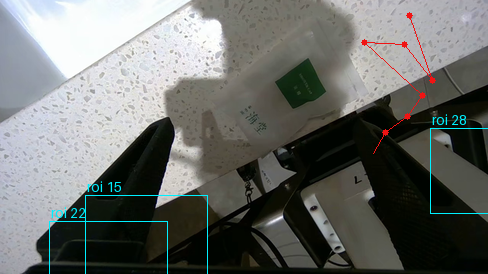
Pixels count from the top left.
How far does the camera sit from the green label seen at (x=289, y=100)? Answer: 19.4 cm
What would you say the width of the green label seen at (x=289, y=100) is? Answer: 2.9 cm
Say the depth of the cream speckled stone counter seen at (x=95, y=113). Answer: 19.9 cm
